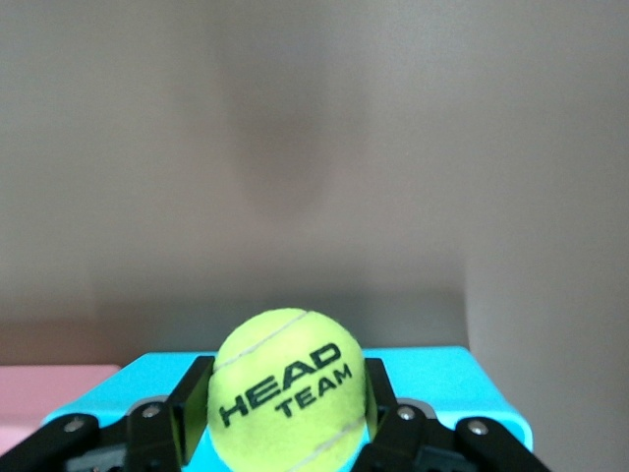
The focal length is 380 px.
ball visible: Yep.
point (611, 453) camera depth: 12 in.
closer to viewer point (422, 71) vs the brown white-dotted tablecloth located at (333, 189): No brown white-dotted tablecloth in view.
